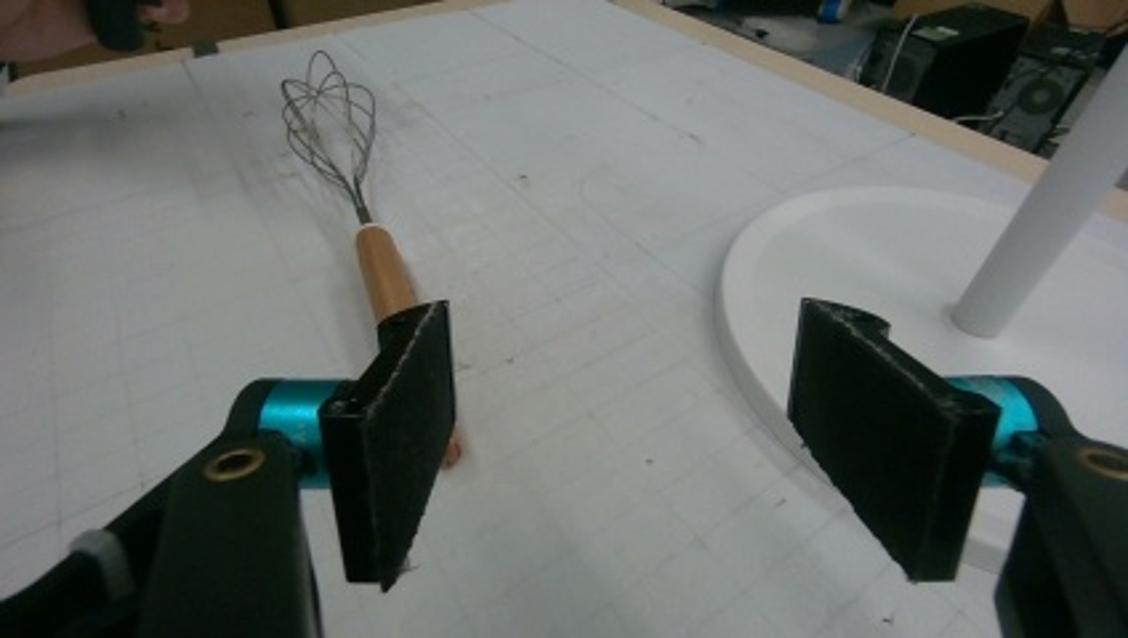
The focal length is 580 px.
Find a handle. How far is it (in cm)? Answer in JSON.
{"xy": [379, 253], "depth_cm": 24.6}
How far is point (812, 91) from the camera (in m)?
0.425
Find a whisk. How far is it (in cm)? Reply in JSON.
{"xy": [325, 99], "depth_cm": 41.5}
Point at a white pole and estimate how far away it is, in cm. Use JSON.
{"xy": [1084, 174], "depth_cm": 18.2}
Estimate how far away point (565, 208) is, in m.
0.313
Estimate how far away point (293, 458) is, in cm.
6.8
